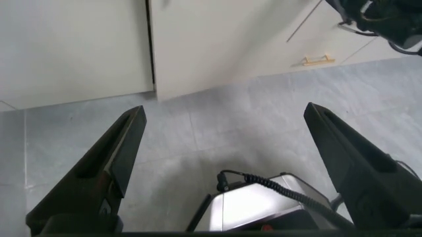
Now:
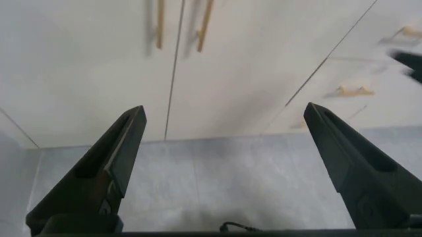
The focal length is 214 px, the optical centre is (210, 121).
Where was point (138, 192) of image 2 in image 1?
hidden
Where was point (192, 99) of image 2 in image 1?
[177, 42]
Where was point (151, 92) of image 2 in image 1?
[125, 37]
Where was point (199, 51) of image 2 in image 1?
out of view
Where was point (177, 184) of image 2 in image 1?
[173, 133]
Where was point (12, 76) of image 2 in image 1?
out of view
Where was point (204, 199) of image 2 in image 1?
[201, 146]
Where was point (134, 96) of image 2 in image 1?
[105, 44]
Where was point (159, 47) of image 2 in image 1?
out of view
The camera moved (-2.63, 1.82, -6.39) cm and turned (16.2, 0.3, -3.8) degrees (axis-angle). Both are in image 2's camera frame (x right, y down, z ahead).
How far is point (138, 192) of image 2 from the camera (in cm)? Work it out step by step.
Match in image 1: hidden, so can't triangulate
Depth by eye ~ 78.9 cm
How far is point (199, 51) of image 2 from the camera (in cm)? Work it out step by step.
Match in image 1: out of view, so can't triangulate
Depth by eye ~ 46.0 cm
